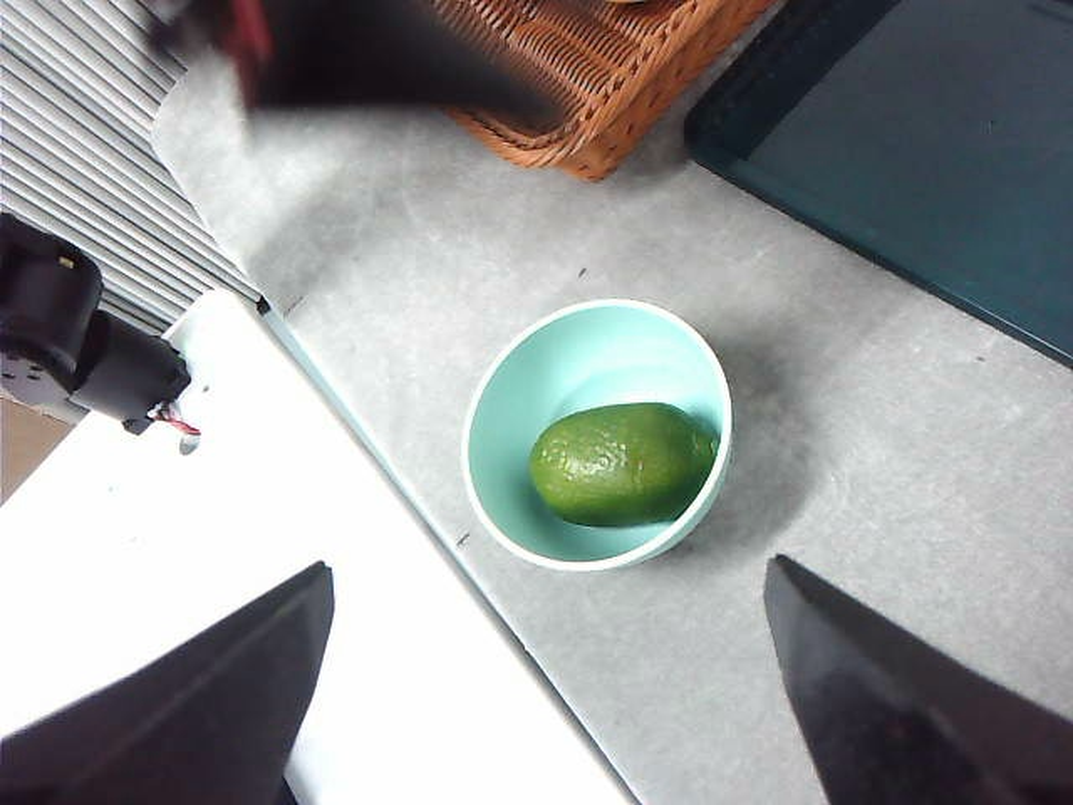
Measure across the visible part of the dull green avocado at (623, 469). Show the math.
Actual size ≈ 5.1 cm
Edge pixels: (623, 405), (623, 525)
Apparent size = 525 - 405 = 120 px
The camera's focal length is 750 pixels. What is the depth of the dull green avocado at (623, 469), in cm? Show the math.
Depth = focal length · actual size / apparent size = 750 · 5.1 / 120 = 31.9 cm
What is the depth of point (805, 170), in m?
0.38
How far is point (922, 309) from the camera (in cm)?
33.1
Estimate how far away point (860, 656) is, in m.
0.09
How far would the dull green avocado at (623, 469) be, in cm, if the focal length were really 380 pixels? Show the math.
Depth = focal length · actual size / apparent size = 380 · 5.1 / 120 = 16.1 cm
